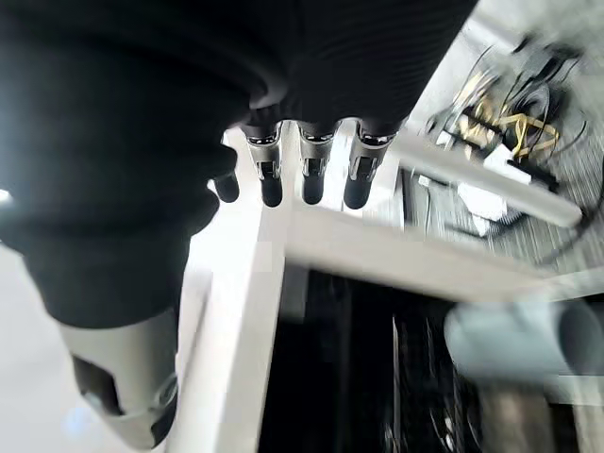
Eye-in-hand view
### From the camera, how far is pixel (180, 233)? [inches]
about 2.4 inches

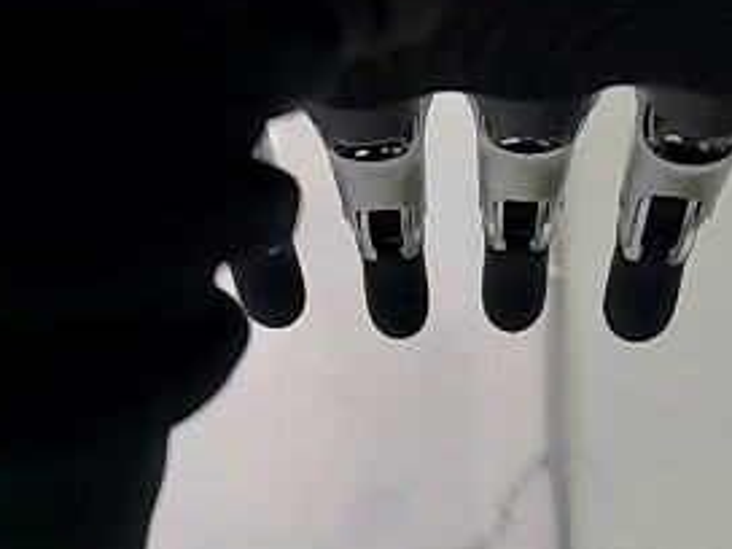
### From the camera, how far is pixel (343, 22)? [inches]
about 2.6 inches

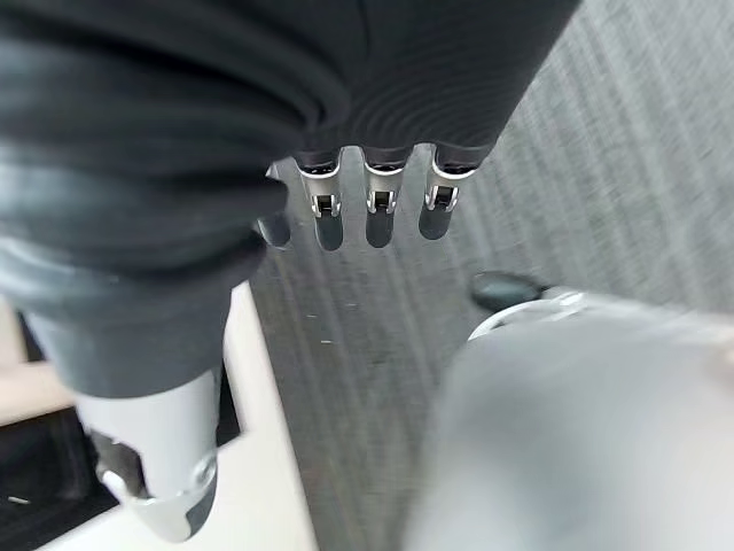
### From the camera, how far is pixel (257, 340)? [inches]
about 27.5 inches

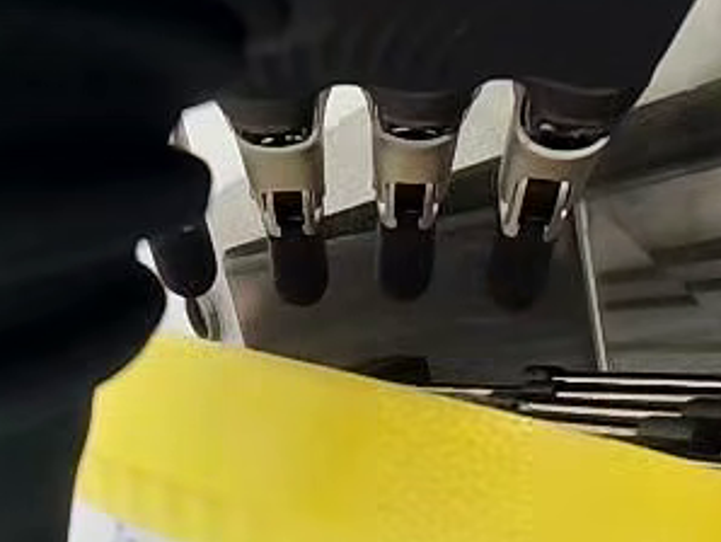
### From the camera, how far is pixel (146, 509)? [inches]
about 5.7 inches

